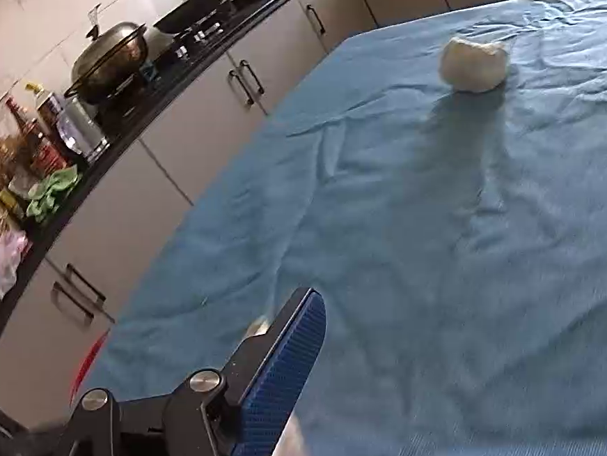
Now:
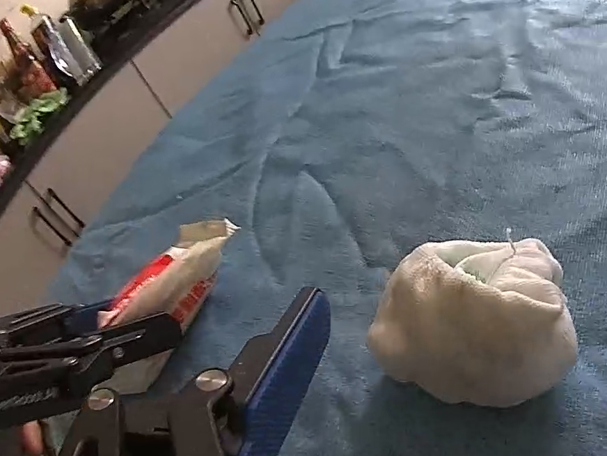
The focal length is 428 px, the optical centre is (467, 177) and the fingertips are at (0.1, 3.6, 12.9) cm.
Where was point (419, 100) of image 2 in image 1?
[409, 215]
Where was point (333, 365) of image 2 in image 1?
[350, 455]
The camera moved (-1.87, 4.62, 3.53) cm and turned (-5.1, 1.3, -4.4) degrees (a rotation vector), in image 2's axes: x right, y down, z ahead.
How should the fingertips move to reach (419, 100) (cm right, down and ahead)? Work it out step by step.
Match in image 1: (409, 215)
Lens distortion: small
With the camera's turn undone = (409, 215) rotated by (5.1, -1.3, 4.4) degrees = (398, 172)
Shift in y = 172 − 100 = 72 px
Pixels from centre = 172 − 177 = -5 px
Depth = (focal length × move down − pixels from centre × move ahead) / shift = (428 × 4.62 − (-5) × 3.53) / 72 = (1977.36 − (-17.65)) / 72 = 1995.01 / 72 = 27.7 cm
Right of the camera = (x − centre x) × depth / focal length = (419 − 467) × 27.7 / 428 = -3.1 cm
Down from the camera = (y − centre y) × depth / focal length = (100 − 177) × 27.7 / 428 = -5.0 cm
Offset = (right, down, depth) − fingertips = (-3.1, -5.0, 27.7) − (0.1, 3.6, 12.9) = (-3.2, -8.6, 14.8) cm
Is that point where the fingertips would close? no
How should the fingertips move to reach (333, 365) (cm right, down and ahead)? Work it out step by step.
Match in image 1: (350, 455)
Lens distortion: too large to triangulate
Depth ≈ 15.7 cm
Right of the camera ≈ -5.5 cm
Down from the camera ≈ 7.7 cm
Offset = (right, down, depth) − fingertips = (-5.5, 7.7, 15.7) − (0.1, 3.6, 12.9) = (-5.6, 4.1, 2.8) cm
Is that point where the fingertips would close? no
